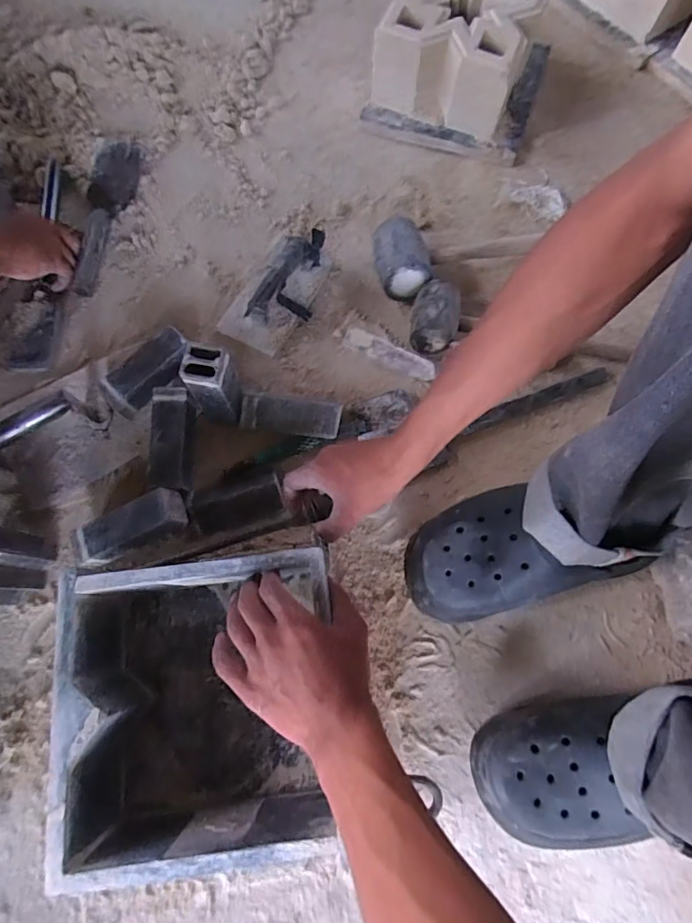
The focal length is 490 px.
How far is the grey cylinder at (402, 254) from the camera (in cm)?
65.6
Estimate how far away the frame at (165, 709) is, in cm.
44.2
